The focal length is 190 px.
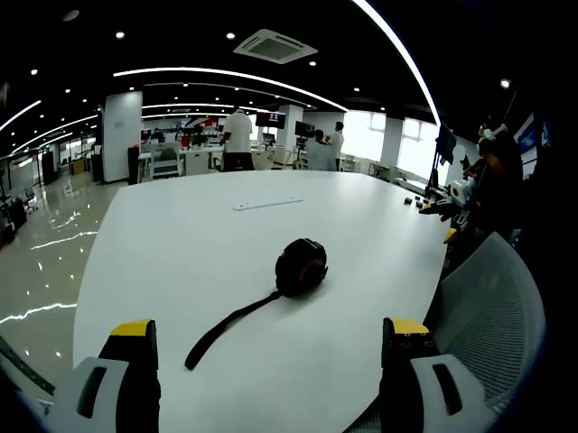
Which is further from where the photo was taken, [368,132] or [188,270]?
[368,132]

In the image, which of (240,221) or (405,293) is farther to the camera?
(240,221)

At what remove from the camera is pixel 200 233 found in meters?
0.434

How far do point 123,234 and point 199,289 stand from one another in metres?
0.298

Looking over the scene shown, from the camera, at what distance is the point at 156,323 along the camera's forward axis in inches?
8.06

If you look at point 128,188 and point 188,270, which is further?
point 128,188

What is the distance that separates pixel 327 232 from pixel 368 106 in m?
6.021

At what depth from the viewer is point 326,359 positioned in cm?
19.9

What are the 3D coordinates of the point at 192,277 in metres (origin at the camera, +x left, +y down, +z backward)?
(0.154, 0.088, -0.303)

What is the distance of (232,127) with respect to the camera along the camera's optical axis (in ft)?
8.480

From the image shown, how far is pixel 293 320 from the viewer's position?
253 mm

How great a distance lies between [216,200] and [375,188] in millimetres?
1043

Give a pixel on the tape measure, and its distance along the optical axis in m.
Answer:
[300, 267], 0.273 m

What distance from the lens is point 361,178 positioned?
4.806ft

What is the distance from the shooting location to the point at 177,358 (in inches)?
6.65

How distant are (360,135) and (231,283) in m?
6.268

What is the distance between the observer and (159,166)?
2.366 metres

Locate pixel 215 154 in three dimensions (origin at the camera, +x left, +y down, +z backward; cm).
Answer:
(119.7, -134.3, -320.5)
